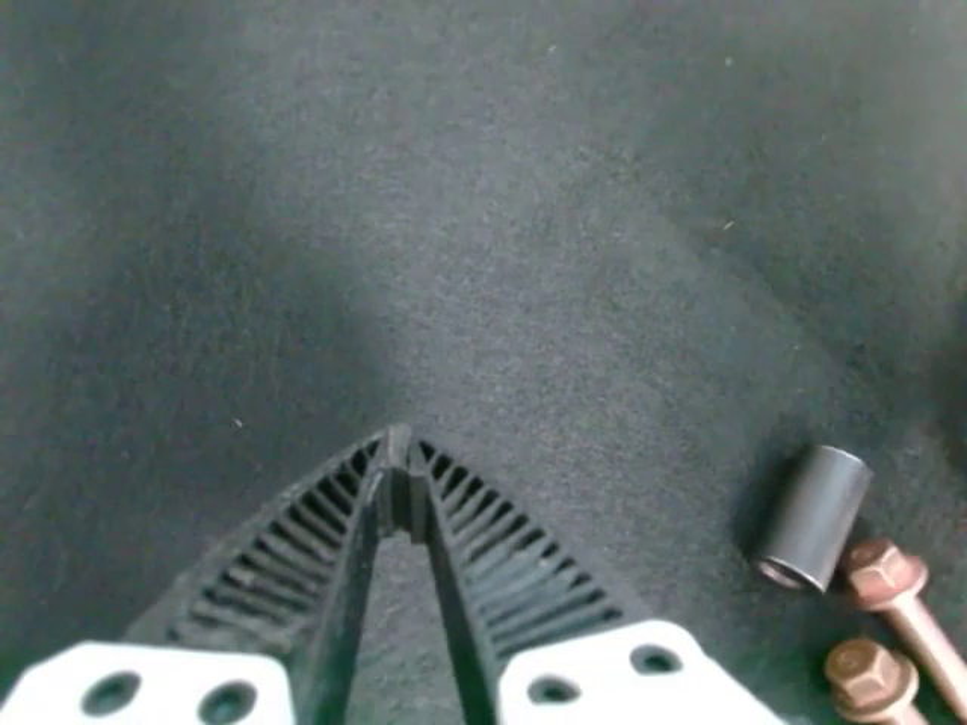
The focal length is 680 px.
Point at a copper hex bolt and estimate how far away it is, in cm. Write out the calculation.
Location: (874, 680)
Edge pixels: (830, 681), (917, 681)
Apparent size = 917 − 830 = 87 px
Real size ≈ 1.9 cm
Distance from the camera = focal length × real size / apparent size = 680 × 1.9 / 87 = 14.9 cm
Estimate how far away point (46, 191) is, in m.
0.169
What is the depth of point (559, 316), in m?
0.180
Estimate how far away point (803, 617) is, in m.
0.164
